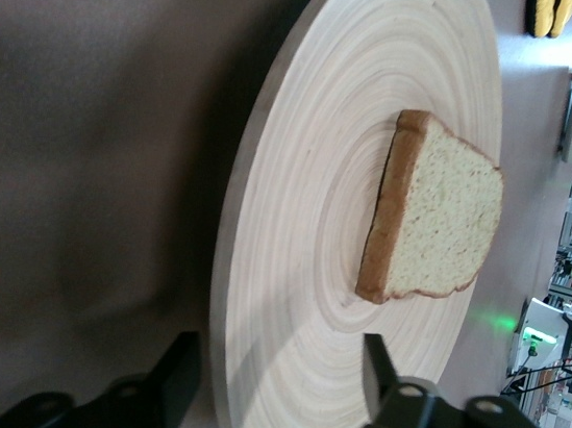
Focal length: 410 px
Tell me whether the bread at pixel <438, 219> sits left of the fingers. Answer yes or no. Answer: No
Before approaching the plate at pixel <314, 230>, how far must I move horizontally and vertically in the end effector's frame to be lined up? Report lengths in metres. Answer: 0.014 m right; 0.051 m up
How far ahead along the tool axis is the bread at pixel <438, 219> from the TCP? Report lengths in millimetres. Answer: About 101 mm
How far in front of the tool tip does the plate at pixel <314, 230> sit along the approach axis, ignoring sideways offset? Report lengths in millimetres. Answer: About 35 mm
